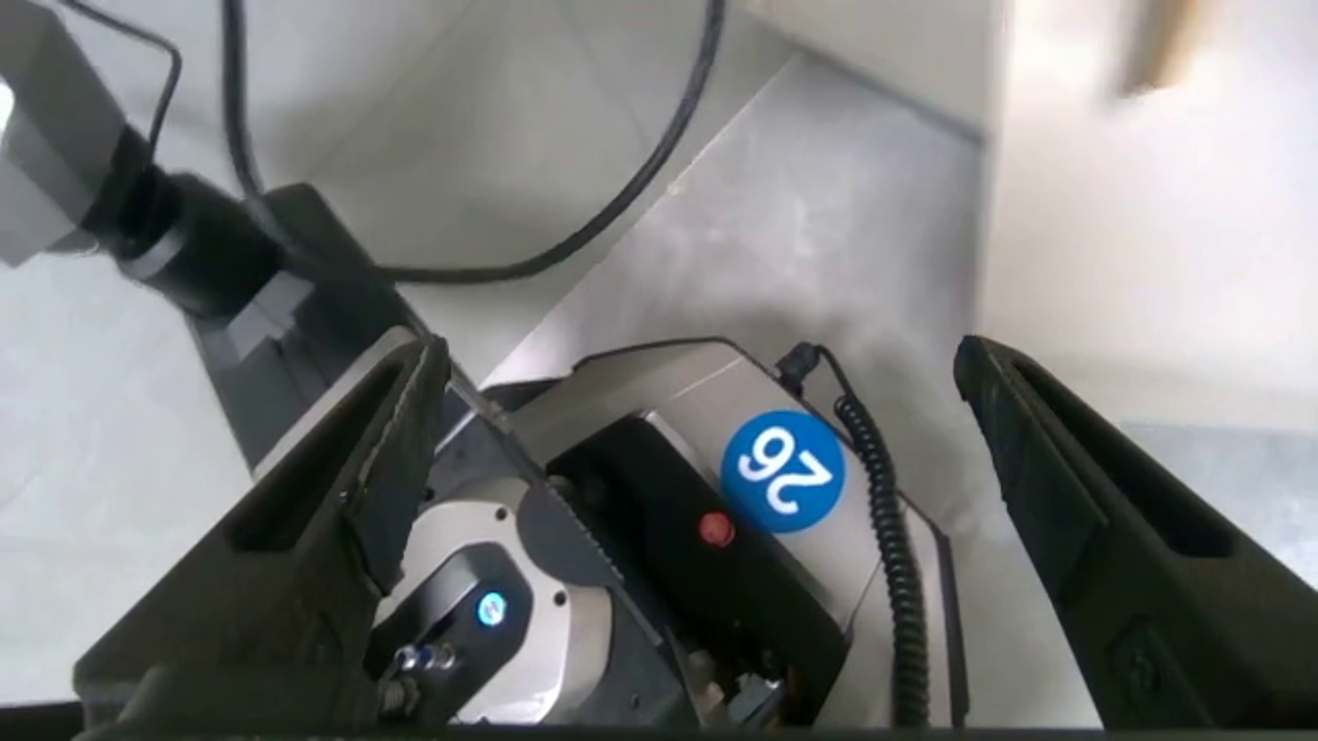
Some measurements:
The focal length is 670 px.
1. teleop here, will the round blue sticker at column 785, row 464 fit between the pads at 20 centimetres open? Return JSON.
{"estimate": true}
2. i need the depth for the round blue sticker at column 785, row 464
Give it in centimetres. Return JSON.
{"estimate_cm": 52.5}
